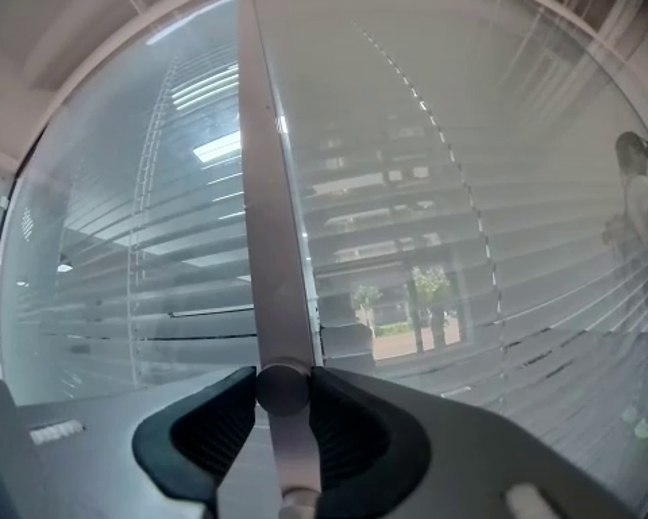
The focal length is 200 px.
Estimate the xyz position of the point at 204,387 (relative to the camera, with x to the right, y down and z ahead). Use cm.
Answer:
(-4.8, 5.4, 6.6)

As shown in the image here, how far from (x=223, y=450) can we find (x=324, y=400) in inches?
2.02

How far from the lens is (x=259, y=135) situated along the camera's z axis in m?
0.13

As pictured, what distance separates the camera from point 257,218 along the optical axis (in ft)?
0.39

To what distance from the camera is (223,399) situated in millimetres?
67

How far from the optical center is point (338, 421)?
0.07 metres

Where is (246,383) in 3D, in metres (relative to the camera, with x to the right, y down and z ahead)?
(-0.036, 0.061, 0.085)

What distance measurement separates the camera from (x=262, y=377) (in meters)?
0.09

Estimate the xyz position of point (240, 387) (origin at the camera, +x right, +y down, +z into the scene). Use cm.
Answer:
(-3.7, 6.1, 8.0)

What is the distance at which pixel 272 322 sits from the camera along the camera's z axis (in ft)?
0.35

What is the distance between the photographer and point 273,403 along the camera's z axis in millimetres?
93

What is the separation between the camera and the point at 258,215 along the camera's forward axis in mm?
118

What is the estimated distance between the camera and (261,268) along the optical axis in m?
0.11

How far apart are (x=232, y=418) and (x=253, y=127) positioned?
0.18 m
